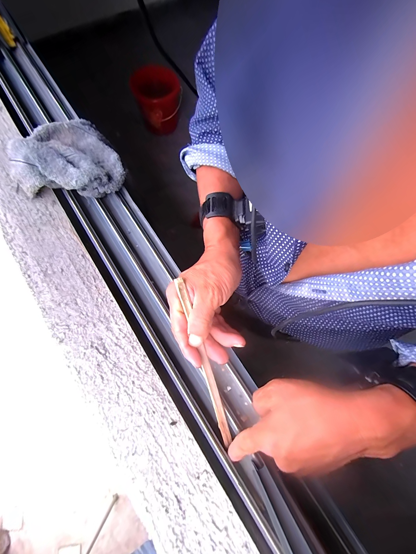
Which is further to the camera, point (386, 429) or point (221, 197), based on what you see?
point (221, 197)

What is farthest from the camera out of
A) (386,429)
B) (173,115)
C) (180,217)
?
(173,115)

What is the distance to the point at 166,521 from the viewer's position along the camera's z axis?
10.59 inches

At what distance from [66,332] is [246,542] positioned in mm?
355

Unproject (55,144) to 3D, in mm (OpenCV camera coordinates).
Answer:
(-238, -208, 343)

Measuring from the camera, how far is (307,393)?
220mm

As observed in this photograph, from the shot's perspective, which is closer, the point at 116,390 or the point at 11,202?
the point at 116,390

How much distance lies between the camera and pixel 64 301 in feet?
1.101

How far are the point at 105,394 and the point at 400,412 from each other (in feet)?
1.086

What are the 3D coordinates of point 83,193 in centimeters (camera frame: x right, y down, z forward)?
(-19.6, -13.1, 34.4)

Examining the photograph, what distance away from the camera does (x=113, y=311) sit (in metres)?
0.333

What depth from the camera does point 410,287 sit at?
0.168 meters

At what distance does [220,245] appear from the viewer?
0.267 meters

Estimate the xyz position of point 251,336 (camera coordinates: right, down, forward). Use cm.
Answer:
(12.0, 16.4, 60.4)

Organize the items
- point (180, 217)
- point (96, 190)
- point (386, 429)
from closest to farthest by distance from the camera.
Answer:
point (386, 429) → point (96, 190) → point (180, 217)

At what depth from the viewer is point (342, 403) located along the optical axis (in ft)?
0.676

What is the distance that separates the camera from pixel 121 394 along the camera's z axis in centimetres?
30.3

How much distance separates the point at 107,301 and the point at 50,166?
0.212 m

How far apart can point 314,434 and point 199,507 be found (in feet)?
0.631

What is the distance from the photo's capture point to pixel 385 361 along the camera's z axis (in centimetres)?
47.7

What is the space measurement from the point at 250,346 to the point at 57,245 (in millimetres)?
494

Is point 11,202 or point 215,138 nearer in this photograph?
point 215,138

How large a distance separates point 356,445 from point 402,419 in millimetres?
46
